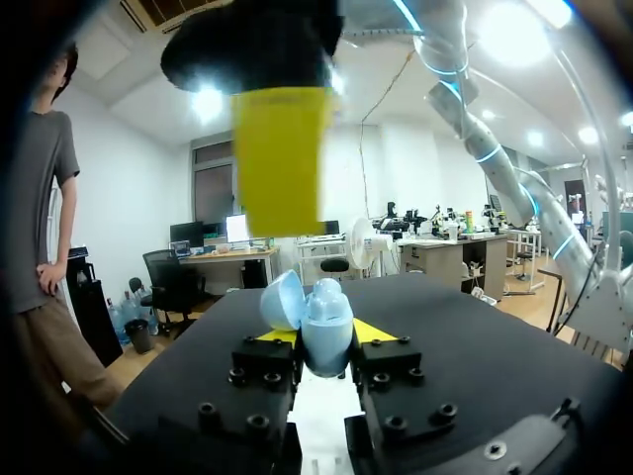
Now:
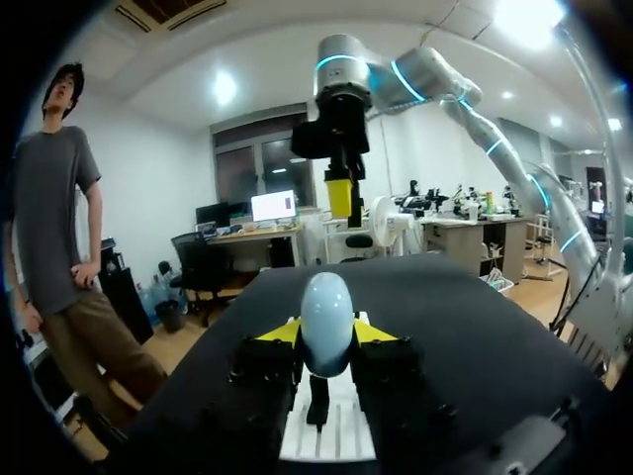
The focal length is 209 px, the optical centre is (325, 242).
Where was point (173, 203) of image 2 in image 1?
[148, 218]
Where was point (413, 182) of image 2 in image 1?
[391, 204]
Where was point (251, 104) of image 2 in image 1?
[234, 121]
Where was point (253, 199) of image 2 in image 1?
[228, 219]
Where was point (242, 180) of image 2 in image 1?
[219, 200]
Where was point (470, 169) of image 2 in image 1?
[448, 191]
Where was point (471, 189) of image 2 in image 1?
[449, 210]
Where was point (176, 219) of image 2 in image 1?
[149, 235]
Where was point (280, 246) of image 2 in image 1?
[253, 270]
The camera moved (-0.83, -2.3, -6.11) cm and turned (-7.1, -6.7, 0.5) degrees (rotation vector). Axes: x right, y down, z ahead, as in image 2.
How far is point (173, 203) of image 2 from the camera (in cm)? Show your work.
Match in image 1: (148, 218)
Lens distortion: too large to triangulate
Estimated depth ≈ 219.7 cm
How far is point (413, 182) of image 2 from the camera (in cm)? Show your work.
Match in image 1: (391, 204)
Lens distortion: too large to triangulate
Estimated depth ≈ 191.4 cm
